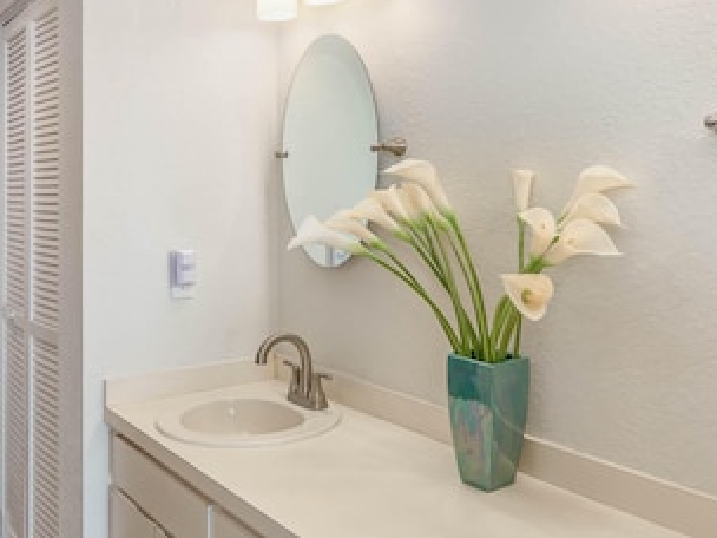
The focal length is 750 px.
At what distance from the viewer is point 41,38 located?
2408 mm

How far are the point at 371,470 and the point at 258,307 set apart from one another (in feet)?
2.89

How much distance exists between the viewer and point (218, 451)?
176 cm

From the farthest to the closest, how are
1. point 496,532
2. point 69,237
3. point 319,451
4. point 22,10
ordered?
1. point 22,10
2. point 69,237
3. point 319,451
4. point 496,532

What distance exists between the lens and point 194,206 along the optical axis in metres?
2.23

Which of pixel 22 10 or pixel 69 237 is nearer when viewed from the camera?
pixel 69 237

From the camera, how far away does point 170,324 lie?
222 cm

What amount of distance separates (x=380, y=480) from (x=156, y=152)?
1.14 meters

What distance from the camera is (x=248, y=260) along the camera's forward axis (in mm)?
2366

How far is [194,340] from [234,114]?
69 centimetres

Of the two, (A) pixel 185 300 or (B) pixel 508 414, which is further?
(A) pixel 185 300

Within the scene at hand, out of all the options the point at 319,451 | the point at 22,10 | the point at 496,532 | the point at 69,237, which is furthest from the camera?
the point at 22,10

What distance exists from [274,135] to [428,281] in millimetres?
816

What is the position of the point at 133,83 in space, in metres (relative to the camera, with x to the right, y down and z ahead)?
(-0.63, -0.52, 2.08)

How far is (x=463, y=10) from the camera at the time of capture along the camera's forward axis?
1.69 metres

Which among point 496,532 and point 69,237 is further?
point 69,237

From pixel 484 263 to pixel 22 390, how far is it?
1864 mm

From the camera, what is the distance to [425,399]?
188 centimetres

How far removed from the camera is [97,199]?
2056 mm

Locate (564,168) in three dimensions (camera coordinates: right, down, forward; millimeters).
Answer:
(419, -205, 1503)

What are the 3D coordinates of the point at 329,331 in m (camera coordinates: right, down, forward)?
(-0.08, 0.18, 2.21)

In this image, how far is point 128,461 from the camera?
2033 millimetres

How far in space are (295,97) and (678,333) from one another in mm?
1350
